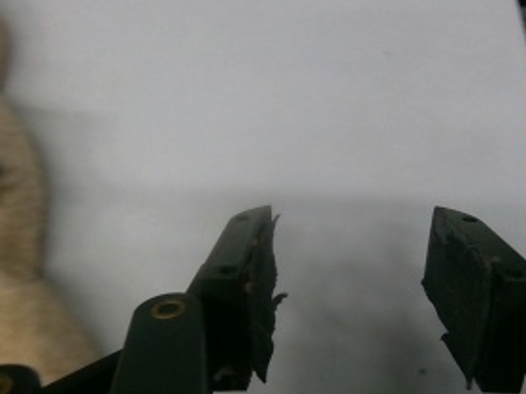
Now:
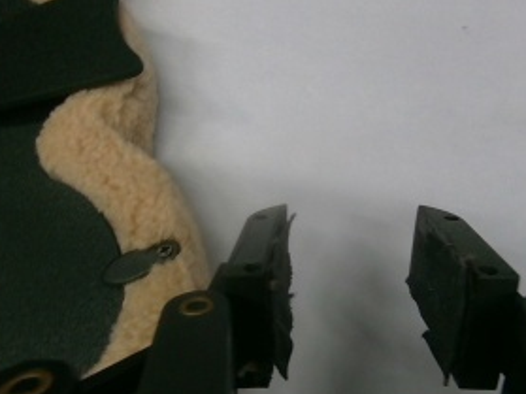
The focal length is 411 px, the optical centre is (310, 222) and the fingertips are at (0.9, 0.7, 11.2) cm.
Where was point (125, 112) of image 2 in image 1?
out of view
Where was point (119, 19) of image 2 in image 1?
out of view
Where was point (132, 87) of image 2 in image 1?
out of view
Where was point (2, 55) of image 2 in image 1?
out of view
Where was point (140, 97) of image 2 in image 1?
[5, 202]
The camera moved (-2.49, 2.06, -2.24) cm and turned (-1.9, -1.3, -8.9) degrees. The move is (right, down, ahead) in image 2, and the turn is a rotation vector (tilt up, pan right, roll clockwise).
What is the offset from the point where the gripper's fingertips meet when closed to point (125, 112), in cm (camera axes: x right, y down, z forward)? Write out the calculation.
In image 1: out of view, so can't triangulate
Depth by eye ≈ 13.7 cm
Right of the camera = (x − centre x) × depth / focal length = (125 − 310) × 13.7 / 411 = -6.2 cm
Down from the camera = (y − centre y) × depth / focal length = (112 − 222) × 13.7 / 411 = -3.7 cm
From the fingertips = (right, down, depth) − fingertips = (-6.2, -3.7, 13.7) − (0.9, 0.7, 11.2) = (-7.1, -4.4, 2.5) cm
Would closing now pinch that exact spot? no
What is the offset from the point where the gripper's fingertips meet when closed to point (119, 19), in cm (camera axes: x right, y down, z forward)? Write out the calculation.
In image 1: out of view, so can't triangulate
Depth by eye ≈ 14.9 cm
Right of the camera = (x − centre x) × depth / focal length = (119 − 310) × 14.9 / 411 = -6.9 cm
Down from the camera = (y − centre y) × depth / focal length = (19 − 222) × 14.9 / 411 = -7.4 cm
From the fingertips = (right, down, depth) − fingertips = (-6.9, -7.4, 14.9) − (0.9, 0.7, 11.2) = (-7.8, -8.1, 3.7) cm
Would closing now pinch that exact spot? no
